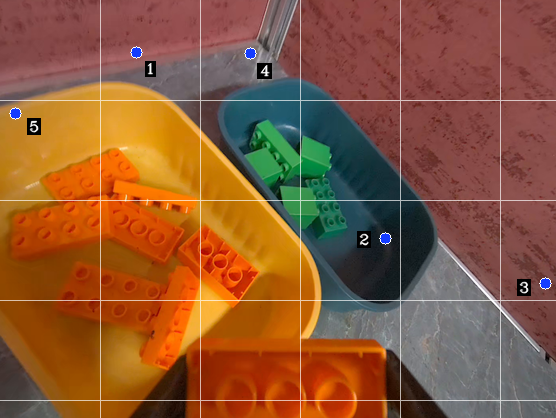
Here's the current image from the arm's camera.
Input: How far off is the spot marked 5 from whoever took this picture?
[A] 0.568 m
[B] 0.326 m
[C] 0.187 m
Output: C
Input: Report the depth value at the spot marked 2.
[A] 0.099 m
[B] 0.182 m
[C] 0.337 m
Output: C
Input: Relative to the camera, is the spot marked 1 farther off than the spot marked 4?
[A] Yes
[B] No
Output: B
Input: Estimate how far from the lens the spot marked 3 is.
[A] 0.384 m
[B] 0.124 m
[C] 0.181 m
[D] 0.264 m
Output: A
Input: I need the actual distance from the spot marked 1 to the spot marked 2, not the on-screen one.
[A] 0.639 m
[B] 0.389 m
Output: B
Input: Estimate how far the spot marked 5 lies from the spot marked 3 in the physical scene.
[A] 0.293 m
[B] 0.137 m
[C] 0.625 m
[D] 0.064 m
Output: C
